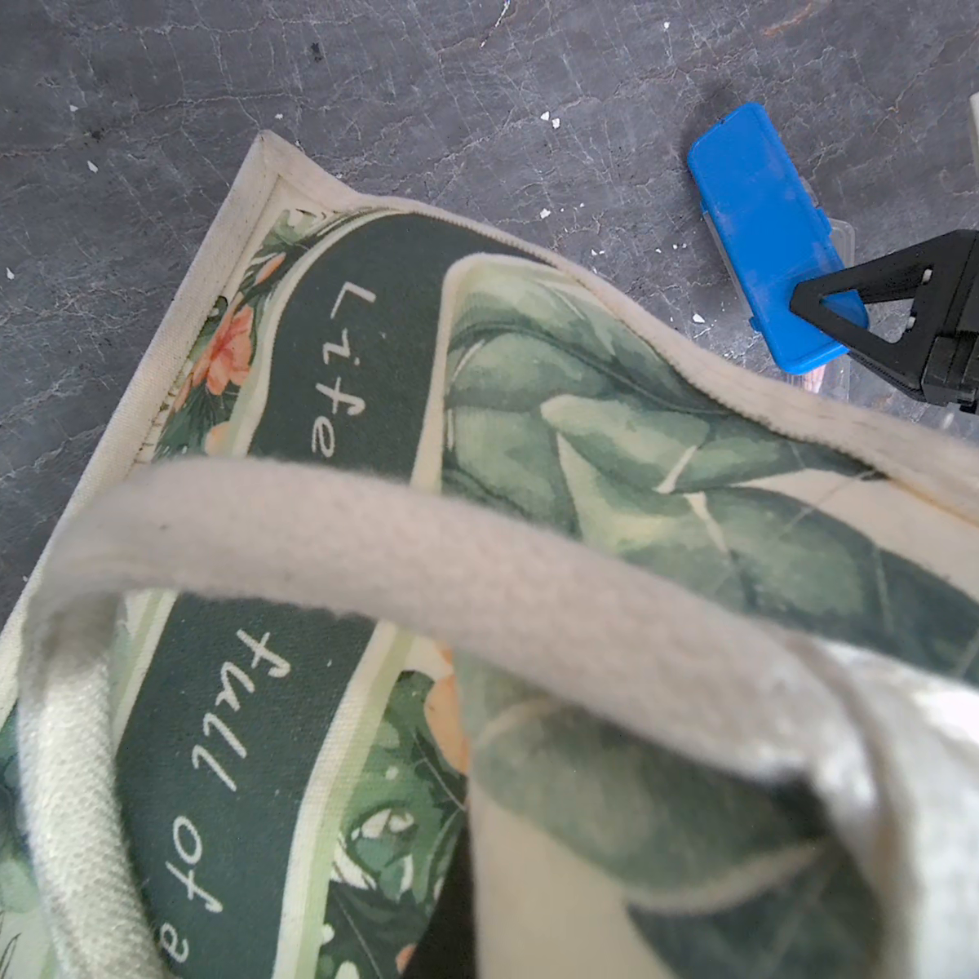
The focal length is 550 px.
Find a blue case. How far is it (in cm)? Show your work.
Pixel: (765, 219)
Endpoints: (723, 120), (828, 361)
Apparent size = sqrt((828 - 723)^2 + (361 - 120)^2) = 263 px
Actual size ≈ 15.5 cm
Depth = focal length * actual size / apparent size = 550 * 15.5 / 263 = 32.4 cm
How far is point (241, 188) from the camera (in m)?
0.27
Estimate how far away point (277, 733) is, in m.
0.13
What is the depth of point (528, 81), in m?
0.32
